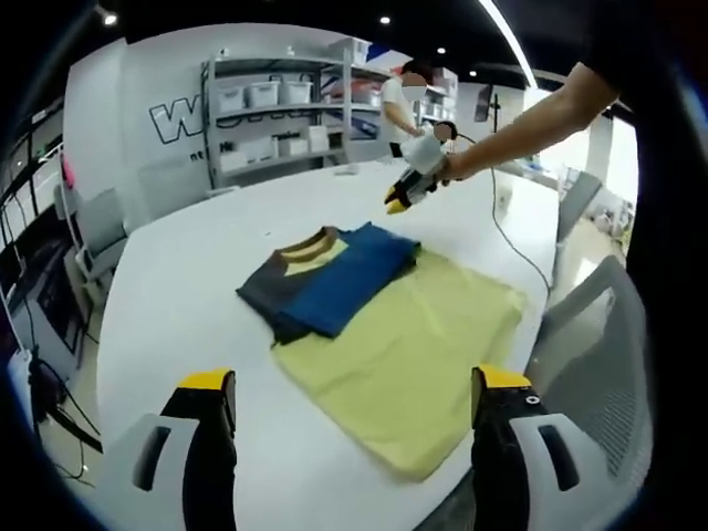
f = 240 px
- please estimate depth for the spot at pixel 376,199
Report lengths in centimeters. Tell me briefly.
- Somewhere near 76.4 cm.
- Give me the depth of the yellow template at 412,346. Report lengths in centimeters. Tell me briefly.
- 28.0 cm, roughly.
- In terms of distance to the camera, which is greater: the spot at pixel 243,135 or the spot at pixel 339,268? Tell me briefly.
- I'd go with the spot at pixel 243,135.
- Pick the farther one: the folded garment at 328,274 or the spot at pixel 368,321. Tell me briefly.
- The folded garment at 328,274 sits farther back.
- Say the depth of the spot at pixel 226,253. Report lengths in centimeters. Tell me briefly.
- 47.5 cm or so.
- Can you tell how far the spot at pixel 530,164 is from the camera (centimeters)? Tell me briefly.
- Close to 275.2 cm.
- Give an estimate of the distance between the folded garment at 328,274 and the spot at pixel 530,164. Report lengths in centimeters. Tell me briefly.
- Approximately 399.9 cm.
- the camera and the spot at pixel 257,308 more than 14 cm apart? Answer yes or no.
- yes
